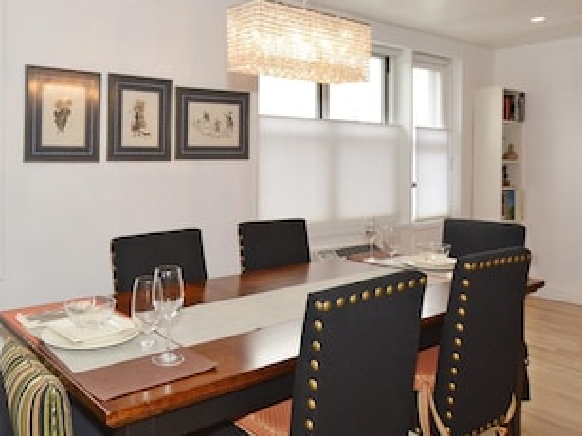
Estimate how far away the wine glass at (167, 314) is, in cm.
160.8
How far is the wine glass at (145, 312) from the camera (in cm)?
161.4
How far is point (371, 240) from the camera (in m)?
3.113
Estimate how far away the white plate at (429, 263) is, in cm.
269.9
